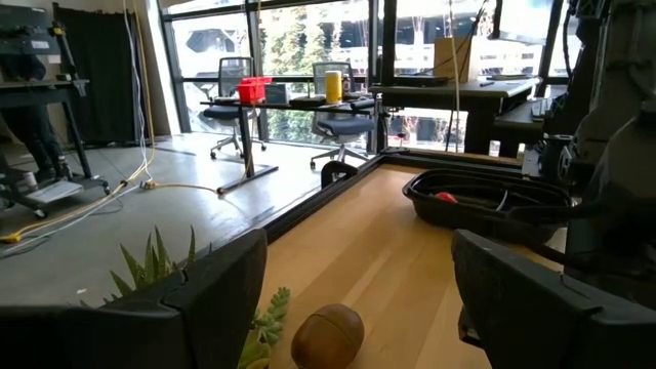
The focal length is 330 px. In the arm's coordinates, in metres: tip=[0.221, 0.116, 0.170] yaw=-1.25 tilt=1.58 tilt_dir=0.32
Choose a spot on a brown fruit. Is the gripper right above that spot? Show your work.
Brown fruit: at (328, 336)
Spot straight below the gripper: below the picture
Gap right in the picture ≈ -0.015 m
Gap up in the picture ≈ 0.107 m
Picture right, in the arm's axes = (cos(yaw), sin(yaw)) = (cos(-1.25), sin(-1.25)) = (0.315, -0.949)
Picture up, in the arm's axes = (-sin(yaw), cos(yaw)) = (0.949, 0.315)
Move = gap right × picture right + gap up × picture up = -0.015 × (0.315, -0.949) + 0.107 × (0.949, 0.315) = (0.097, 0.048) m
New position = tip + move = (0.221, 0.116) + (0.097, 0.048) = (0.318, 0.164) m
Distance to move = √(0.097² + 0.048²) = 0.108 m
Lined up (within 0.02 m)? 0.108 ≥ 0.02, so no
